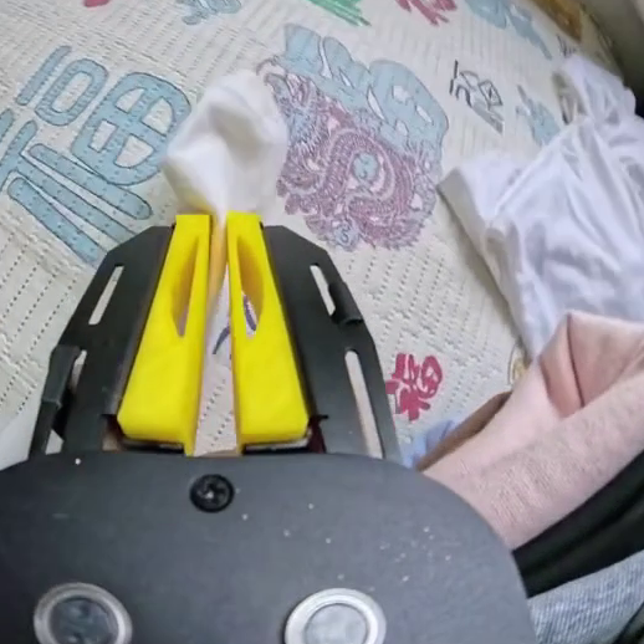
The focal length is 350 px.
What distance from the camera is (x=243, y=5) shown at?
22.5 cm

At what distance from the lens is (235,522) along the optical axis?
4.9 centimetres

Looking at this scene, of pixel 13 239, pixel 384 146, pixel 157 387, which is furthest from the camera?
pixel 384 146

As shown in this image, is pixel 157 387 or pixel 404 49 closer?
pixel 157 387

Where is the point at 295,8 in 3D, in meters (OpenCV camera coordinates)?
(-0.004, -0.291, 0.245)

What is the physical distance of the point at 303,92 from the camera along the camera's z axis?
0.239 metres

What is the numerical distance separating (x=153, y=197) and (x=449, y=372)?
25.6 centimetres

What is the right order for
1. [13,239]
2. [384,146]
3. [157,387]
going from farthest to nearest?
[384,146], [13,239], [157,387]

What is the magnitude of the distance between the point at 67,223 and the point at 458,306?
0.297 m

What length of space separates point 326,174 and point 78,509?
245mm

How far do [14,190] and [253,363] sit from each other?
22.8 centimetres

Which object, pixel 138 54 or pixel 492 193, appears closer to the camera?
pixel 138 54

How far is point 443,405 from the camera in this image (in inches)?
11.01

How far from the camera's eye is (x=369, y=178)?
0.255 meters

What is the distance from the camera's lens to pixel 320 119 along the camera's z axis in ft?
0.795

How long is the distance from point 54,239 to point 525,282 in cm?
36.3

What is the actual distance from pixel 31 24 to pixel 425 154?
1.242 feet

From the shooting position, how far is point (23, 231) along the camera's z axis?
0.545 feet

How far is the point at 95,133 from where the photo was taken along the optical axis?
18.0cm

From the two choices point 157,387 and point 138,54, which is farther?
point 138,54

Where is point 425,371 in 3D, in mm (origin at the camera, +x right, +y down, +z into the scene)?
(79, 39, 271)

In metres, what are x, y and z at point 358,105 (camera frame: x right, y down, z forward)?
(0.040, -0.174, 0.257)

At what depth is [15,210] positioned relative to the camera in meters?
0.163
